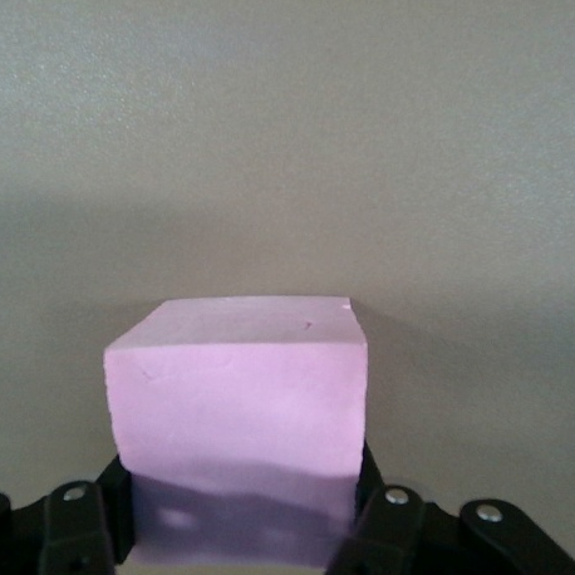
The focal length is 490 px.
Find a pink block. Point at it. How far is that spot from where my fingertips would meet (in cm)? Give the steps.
Where the fingertips would meet: at (250, 463), depth ≈ 16.4 cm
Pink block: at (236, 393), depth ≈ 11.2 cm
Forward = object depth - fingertip depth = 11.2 - 16.4 = -5.2 cm
Right of the fingertips ≈ 0.0 cm
Down from the fingertips ≈ -3.6 cm
Total distance = √(forward² + right² + down²) = √((-5.2)² + 0.0² + (-3.6)²) = 6.3 cm
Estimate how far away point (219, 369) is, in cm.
11.2
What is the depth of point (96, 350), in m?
0.18
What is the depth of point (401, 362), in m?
0.17
